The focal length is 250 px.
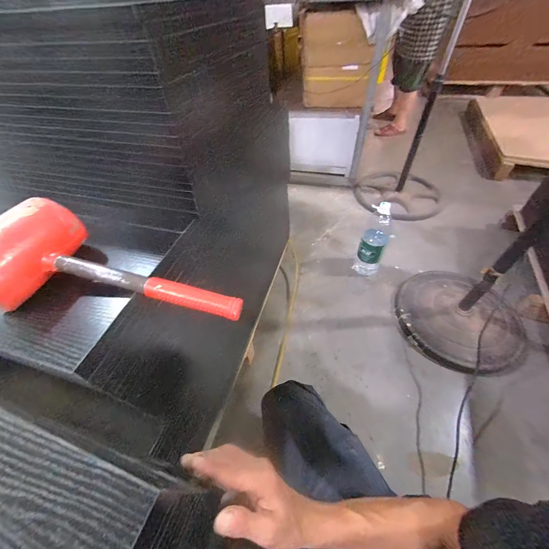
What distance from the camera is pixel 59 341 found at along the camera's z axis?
0.28 metres

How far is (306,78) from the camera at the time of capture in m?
1.47

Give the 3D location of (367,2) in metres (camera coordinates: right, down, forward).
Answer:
(0.436, -1.277, 1.192)

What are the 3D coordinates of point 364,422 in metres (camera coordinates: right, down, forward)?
(0.295, 0.482, 0.829)

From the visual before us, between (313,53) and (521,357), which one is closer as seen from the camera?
(521,357)

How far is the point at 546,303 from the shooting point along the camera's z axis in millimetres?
934

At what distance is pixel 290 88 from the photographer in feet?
5.38

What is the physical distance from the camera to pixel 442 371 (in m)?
0.83

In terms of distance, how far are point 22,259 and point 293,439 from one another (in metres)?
0.53

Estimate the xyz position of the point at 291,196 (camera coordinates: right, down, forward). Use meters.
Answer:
(0.110, -0.500, 1.626)

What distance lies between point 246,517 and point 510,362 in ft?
3.21

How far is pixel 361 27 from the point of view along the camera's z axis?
1.25 m

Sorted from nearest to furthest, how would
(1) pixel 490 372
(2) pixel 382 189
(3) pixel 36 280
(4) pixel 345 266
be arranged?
(3) pixel 36 280 → (1) pixel 490 372 → (4) pixel 345 266 → (2) pixel 382 189

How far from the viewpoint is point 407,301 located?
1033 millimetres

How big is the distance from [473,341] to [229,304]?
941mm

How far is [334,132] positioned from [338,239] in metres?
0.77

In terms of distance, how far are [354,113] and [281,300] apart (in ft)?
3.94

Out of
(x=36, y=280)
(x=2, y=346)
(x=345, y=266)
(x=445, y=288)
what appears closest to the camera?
(x=2, y=346)

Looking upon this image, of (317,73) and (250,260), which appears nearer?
(250,260)

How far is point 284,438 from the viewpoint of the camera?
525mm

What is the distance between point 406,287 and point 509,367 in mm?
401

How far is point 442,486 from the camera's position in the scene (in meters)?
0.68

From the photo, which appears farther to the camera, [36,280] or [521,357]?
[521,357]
